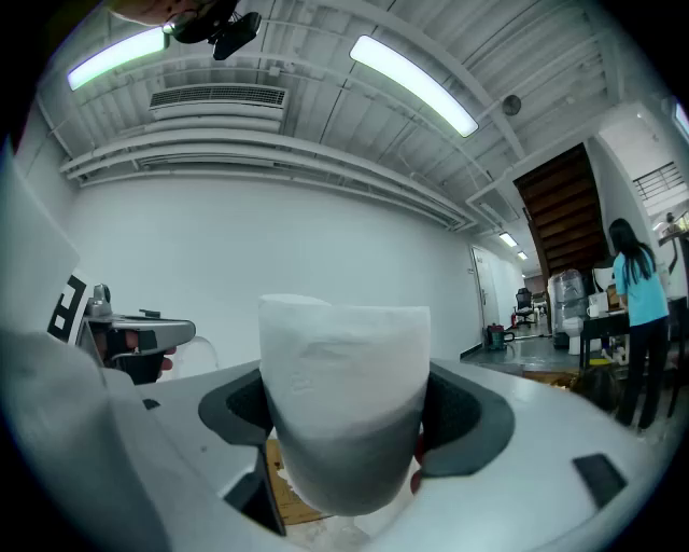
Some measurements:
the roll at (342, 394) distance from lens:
0.06 meters
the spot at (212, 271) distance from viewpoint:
1.17 meters
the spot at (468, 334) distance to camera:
2.42 meters
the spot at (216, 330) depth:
1.09 meters
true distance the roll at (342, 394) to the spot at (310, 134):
2.15 meters
